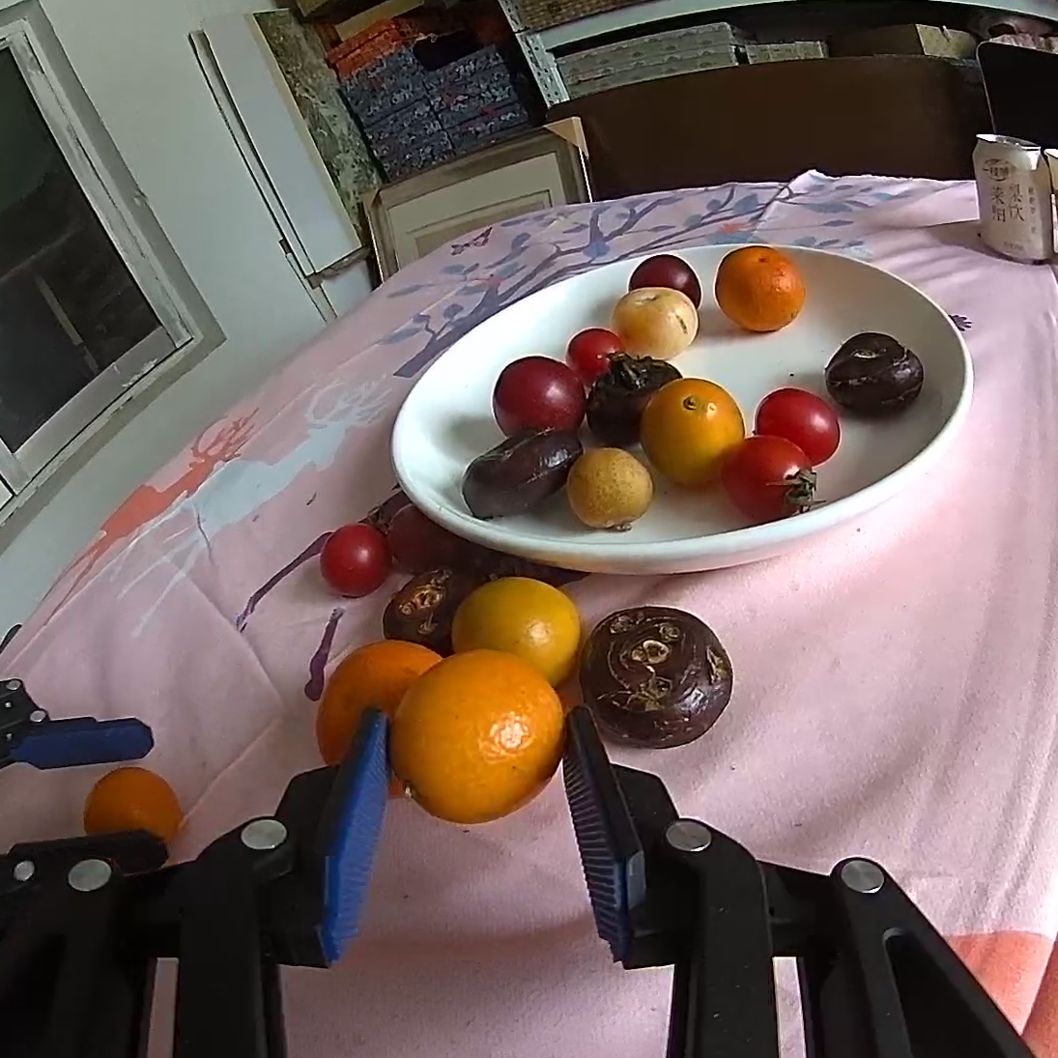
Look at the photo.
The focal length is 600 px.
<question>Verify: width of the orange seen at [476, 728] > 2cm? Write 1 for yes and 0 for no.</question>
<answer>1</answer>
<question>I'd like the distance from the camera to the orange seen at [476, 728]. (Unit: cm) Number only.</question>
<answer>10.7</answer>
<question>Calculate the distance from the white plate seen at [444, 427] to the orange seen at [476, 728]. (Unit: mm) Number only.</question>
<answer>199</answer>
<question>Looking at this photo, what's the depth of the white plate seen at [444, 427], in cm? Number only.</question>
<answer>27.9</answer>
